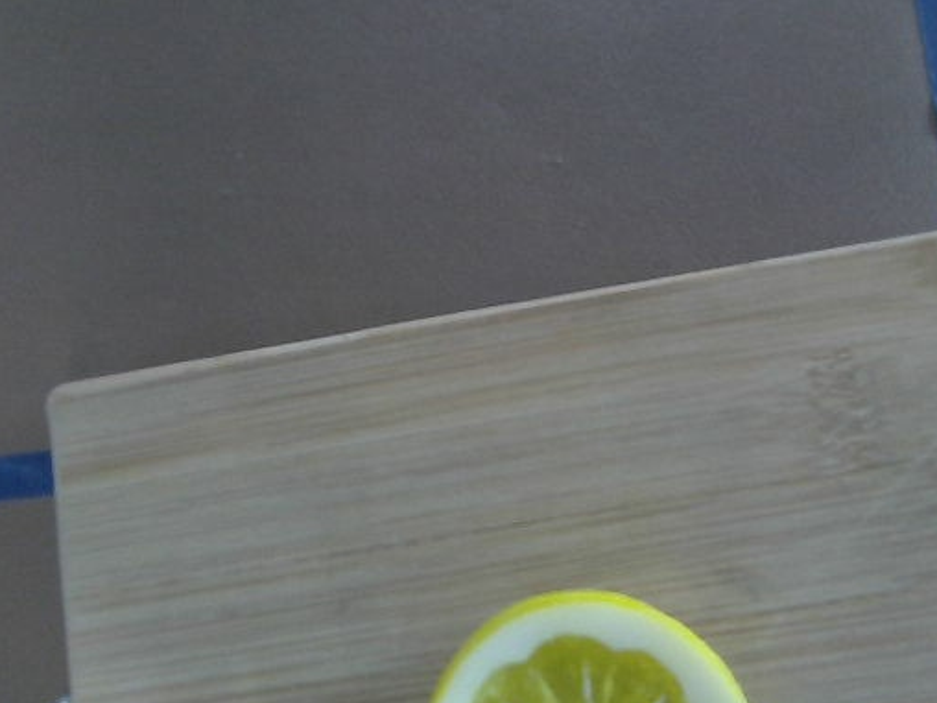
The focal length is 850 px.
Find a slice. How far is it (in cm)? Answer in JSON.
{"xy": [576, 685], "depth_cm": 12.9}
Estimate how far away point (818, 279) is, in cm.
16.9
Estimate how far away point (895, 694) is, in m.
0.159
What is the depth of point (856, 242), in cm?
18.5
